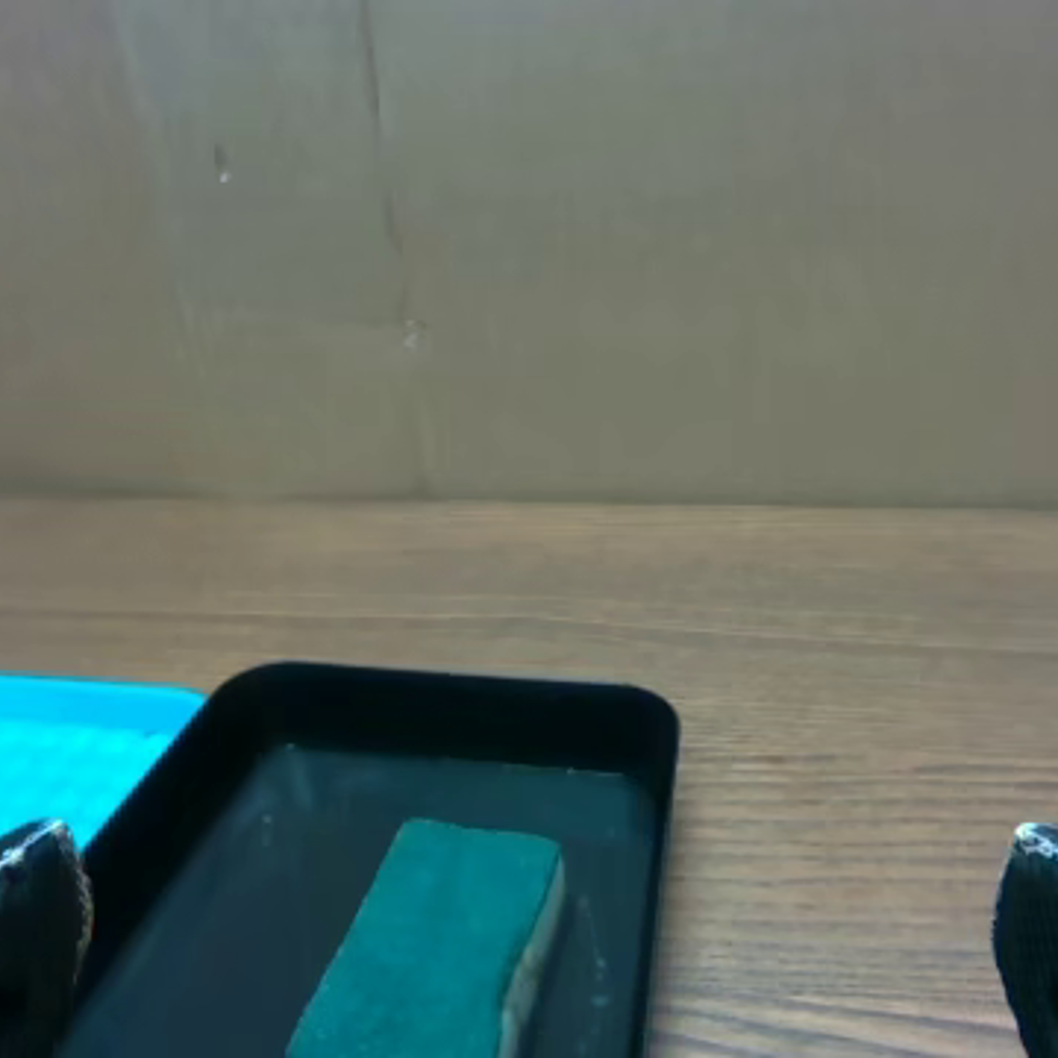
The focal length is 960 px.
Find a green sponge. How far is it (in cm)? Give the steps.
Location: (430, 983)
Opposite edges: (350, 927), (536, 984)
Span in the image = sqrt((536 - 350)**2 + (984 - 927)**2) = 195 px
True span ~ 5.7 cm
Depth = focal length * true span / span in the image = 960 * 5.7 / 195 = 28.1 cm
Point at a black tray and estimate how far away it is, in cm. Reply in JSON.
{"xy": [324, 750], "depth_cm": 40.9}
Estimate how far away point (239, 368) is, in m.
0.639
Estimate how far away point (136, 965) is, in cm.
31.1
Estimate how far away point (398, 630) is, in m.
0.505
